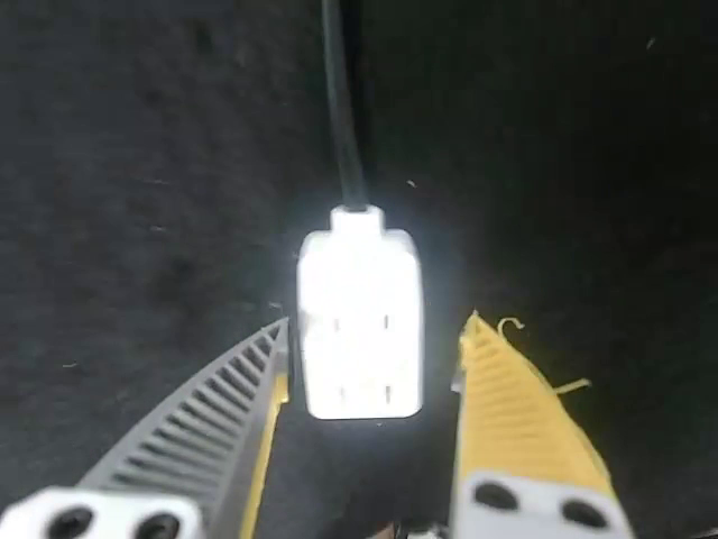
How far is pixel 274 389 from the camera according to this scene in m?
0.107

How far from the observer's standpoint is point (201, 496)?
0.076 meters

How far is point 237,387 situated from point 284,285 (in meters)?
0.046

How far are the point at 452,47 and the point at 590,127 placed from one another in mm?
40

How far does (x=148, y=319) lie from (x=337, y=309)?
2.40 inches

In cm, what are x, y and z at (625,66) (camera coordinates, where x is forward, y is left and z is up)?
(11.9, -6.5, 4.5)

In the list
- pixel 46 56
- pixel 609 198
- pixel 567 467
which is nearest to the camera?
pixel 567 467

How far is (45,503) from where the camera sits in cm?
7.0

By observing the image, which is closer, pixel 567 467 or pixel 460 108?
pixel 567 467

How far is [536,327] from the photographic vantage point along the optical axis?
0.506 feet

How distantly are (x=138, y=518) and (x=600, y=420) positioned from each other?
6.12 inches

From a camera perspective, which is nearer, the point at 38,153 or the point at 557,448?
the point at 557,448

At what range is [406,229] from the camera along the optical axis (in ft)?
0.449

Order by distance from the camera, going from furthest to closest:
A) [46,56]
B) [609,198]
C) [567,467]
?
[609,198], [46,56], [567,467]

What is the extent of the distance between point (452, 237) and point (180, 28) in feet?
0.273

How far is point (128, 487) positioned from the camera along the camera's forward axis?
0.075 metres

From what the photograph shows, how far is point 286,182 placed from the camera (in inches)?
5.09

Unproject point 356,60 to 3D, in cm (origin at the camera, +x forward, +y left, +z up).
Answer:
(11.6, -0.2, 4.6)

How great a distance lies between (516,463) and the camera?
82mm

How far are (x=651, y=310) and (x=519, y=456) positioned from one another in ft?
0.309

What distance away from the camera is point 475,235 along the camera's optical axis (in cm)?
13.9

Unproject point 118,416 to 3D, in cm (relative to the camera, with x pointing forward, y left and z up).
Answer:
(16.3, 7.2, -4.9)

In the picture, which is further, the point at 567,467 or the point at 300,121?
the point at 300,121
